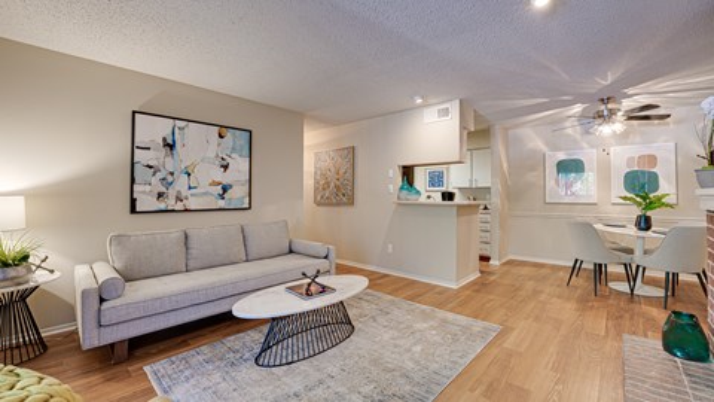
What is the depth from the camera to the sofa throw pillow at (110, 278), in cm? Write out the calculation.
Opposite edges: (102, 261), (113, 299)
Physical span across the line of sight ≈ 28.1 cm
Apparent span = √((113 − 102)² + (299 − 261)²) = 40 px
Focal length ≈ 300 px
Distance = focal length × physical span / apparent span = 300 × 28.1 / 40 = 210.8 cm
